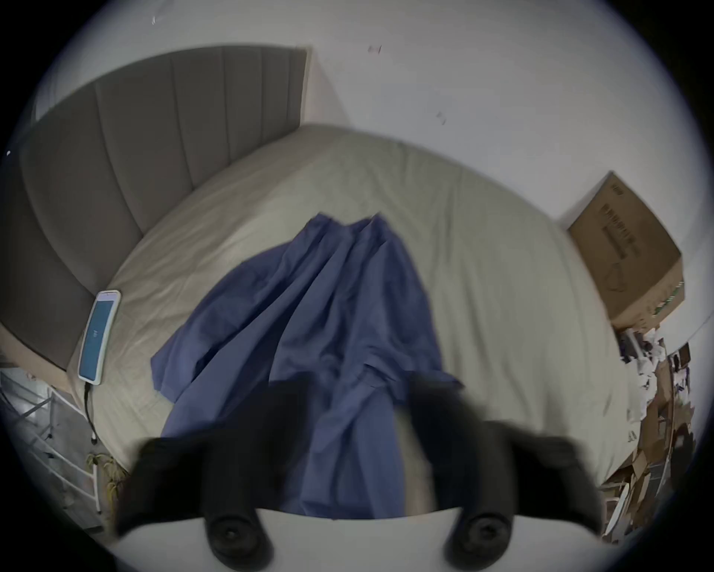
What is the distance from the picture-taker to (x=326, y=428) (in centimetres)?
17.2

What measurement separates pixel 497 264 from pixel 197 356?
52.9 centimetres

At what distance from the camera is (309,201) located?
385 millimetres

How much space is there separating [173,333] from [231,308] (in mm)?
91

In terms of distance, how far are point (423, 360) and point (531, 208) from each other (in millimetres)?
984

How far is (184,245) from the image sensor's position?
277 mm

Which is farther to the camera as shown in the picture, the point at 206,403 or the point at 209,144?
the point at 209,144

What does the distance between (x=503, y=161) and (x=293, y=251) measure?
3.222 ft

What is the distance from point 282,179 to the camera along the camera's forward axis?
0.421 metres

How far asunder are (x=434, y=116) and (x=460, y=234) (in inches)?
24.66

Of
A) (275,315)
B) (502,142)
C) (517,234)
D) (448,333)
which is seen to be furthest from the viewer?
(502,142)

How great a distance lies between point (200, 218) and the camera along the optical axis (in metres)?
0.317

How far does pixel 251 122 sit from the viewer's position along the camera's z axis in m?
0.444

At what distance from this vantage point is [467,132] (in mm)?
650

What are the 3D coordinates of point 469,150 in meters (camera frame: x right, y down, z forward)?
(0.485, -0.591, 0.707)

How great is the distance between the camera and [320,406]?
185mm

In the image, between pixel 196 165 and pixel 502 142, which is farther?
pixel 502 142

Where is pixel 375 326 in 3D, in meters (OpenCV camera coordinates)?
(0.021, 0.045, 0.240)

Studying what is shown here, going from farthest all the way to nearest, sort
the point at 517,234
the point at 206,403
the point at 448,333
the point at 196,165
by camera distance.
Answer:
the point at 517,234 > the point at 196,165 > the point at 448,333 > the point at 206,403

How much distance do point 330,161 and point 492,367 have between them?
58.9 cm

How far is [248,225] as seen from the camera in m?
0.325

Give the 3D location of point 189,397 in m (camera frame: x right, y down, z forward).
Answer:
(-0.161, 0.106, 0.143)
